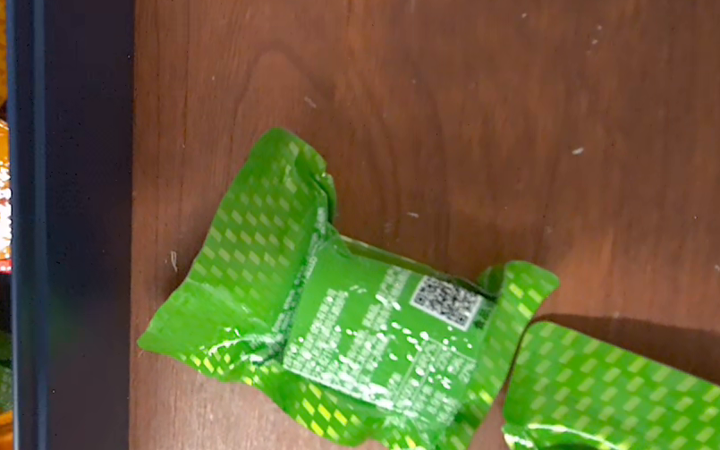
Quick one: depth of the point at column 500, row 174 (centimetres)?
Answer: It's 16.1 cm away.
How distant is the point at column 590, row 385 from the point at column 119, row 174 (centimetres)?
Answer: About 12.1 cm apart.
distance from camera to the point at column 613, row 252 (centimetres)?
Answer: Estimated at 16.4 cm.
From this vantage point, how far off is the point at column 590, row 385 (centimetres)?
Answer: Around 16.0 cm.
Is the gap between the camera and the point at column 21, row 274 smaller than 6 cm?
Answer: no
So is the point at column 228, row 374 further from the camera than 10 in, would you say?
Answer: no
